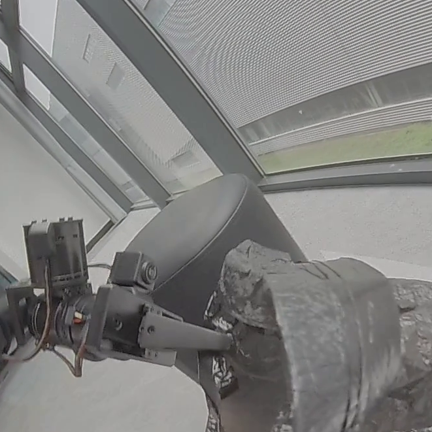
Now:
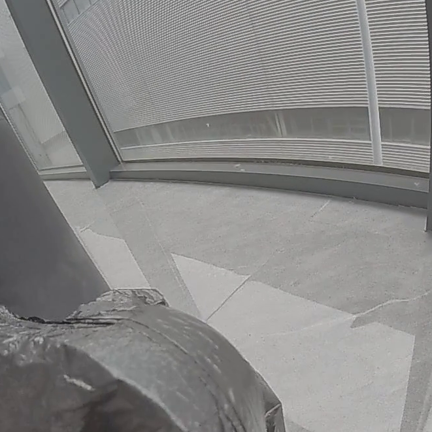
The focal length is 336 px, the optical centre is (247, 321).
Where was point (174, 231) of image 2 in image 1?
[353, 237]
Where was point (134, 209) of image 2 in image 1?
[300, 220]
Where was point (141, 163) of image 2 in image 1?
[290, 173]
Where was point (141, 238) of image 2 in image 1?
[322, 247]
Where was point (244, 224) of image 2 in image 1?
[420, 223]
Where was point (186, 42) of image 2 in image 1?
[322, 60]
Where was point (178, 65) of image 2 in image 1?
[316, 82]
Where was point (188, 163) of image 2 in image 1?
[339, 169]
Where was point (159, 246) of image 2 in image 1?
[344, 253]
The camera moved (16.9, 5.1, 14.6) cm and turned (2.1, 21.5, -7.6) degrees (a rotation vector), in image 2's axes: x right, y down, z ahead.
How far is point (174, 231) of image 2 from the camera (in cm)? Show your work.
In image 1: (353, 237)
Lens distortion: too large to triangulate
Depth ~ 89.9 cm
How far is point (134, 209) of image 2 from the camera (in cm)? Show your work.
In image 1: (300, 220)
Lens distortion: too large to triangulate
Depth ~ 110.4 cm
